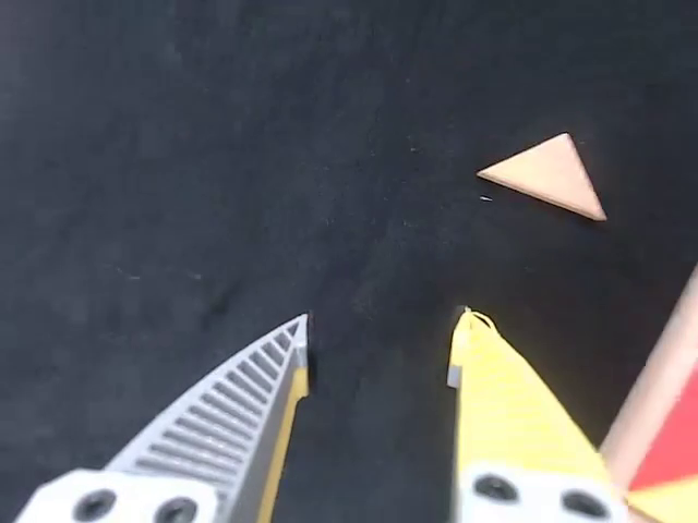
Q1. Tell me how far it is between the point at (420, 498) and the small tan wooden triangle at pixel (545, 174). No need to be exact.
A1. 13 centimeters.

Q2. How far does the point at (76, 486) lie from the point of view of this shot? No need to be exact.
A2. 7 centimeters.

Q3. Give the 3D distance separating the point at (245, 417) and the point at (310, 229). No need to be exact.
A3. 10 centimeters.

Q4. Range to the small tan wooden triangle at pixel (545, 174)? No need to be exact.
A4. 18 centimeters.

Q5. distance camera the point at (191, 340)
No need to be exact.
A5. 19 centimeters.

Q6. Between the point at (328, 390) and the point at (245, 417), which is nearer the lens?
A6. The point at (245, 417).

